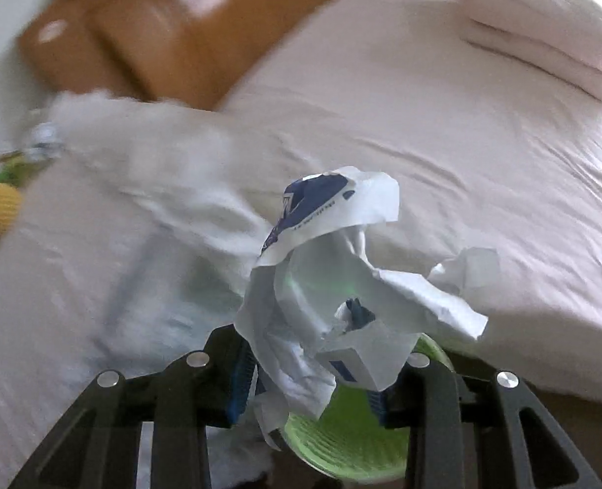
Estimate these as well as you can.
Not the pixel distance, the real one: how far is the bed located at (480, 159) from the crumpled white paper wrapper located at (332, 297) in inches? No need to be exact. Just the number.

25

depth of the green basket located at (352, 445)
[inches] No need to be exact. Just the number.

19

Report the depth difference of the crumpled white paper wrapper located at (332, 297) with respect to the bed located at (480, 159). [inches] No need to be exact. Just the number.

-19

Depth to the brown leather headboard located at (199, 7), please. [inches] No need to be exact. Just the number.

21

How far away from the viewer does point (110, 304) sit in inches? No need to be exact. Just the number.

8

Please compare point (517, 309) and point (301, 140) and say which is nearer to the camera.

point (517, 309)

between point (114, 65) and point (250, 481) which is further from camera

point (250, 481)

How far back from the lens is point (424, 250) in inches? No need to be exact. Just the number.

19

